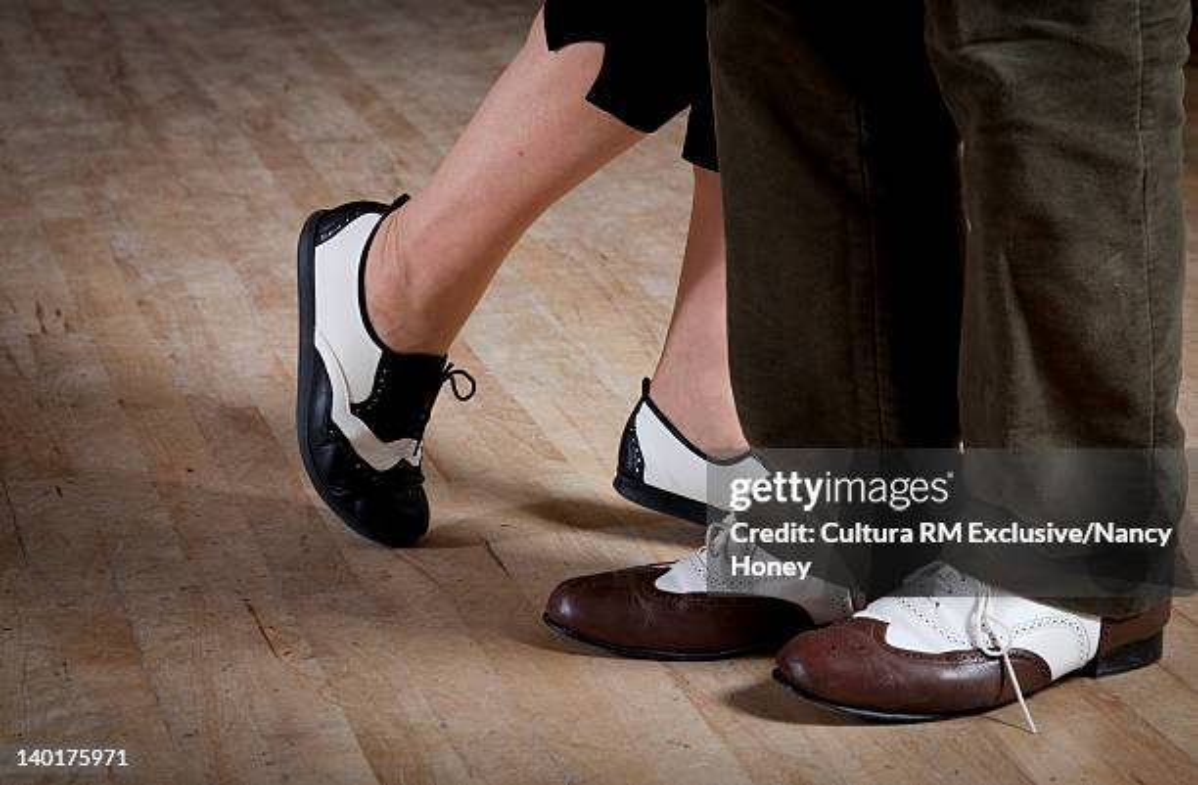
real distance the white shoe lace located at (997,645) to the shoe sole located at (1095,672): 0.3 ft.
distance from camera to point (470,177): 8.4 ft.
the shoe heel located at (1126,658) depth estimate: 7.7 ft.
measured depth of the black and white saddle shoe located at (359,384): 8.6 ft.
